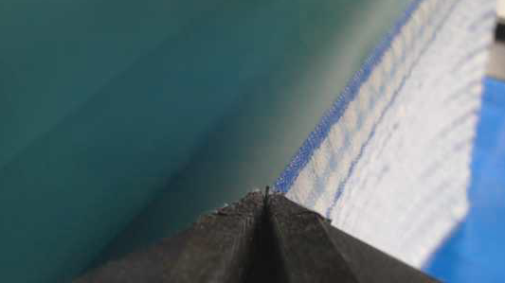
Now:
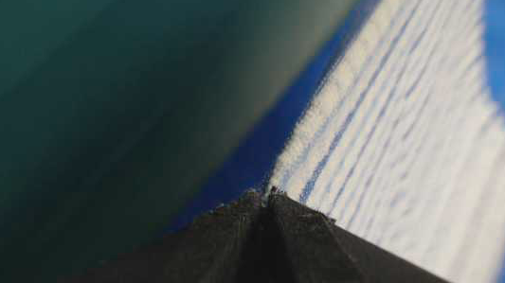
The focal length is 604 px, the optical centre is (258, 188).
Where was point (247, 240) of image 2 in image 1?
on the gripper
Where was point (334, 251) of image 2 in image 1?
on the gripper
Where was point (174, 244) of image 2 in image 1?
on the gripper
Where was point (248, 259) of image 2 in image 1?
on the gripper
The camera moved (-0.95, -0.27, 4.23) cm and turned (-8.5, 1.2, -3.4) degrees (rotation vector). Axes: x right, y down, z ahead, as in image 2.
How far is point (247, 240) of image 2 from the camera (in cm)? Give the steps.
In image 1: it moves with the camera, so can't triangulate
Estimated depth ≈ 13.7 cm
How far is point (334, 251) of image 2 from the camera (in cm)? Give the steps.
In image 1: it moves with the camera, so can't triangulate
Estimated depth ≈ 11.2 cm
